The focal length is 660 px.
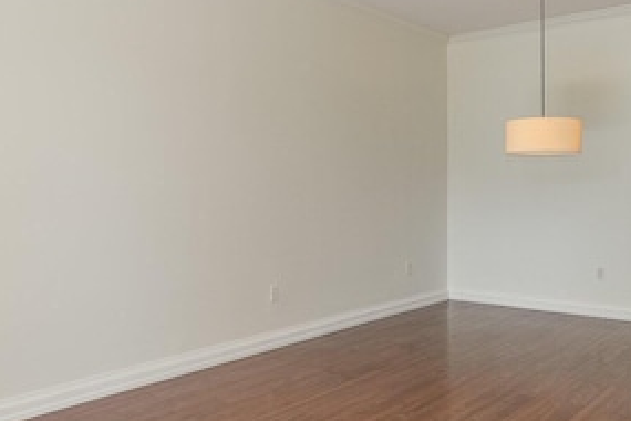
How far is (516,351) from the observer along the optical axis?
501 cm

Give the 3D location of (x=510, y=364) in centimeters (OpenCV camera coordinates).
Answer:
(136, 107, 465)

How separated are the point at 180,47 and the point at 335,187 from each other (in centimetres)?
193

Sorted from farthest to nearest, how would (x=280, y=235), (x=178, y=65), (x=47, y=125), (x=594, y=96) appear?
1. (x=594, y=96)
2. (x=280, y=235)
3. (x=178, y=65)
4. (x=47, y=125)

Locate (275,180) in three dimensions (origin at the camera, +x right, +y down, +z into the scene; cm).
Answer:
(-31, -24, 509)

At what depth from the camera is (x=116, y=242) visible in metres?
3.98

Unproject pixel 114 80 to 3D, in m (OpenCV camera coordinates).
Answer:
(-1.23, -0.79, 3.94)

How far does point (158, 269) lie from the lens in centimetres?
422

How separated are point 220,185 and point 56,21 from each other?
1537 mm

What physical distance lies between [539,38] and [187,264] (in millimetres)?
4289

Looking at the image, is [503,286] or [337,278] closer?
[337,278]

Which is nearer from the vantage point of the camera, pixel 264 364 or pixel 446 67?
pixel 264 364

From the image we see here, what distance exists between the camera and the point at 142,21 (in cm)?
410

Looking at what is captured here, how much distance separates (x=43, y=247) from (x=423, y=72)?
444 centimetres

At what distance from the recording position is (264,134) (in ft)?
16.3

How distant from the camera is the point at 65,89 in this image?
146 inches

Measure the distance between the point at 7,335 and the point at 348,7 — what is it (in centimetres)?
388

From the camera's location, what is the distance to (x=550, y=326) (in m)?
5.84

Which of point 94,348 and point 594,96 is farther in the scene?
point 594,96

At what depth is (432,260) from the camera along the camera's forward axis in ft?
22.9

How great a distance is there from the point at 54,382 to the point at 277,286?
1889mm

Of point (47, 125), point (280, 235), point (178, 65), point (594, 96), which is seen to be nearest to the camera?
point (47, 125)

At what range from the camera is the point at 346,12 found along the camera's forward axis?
5.77 meters
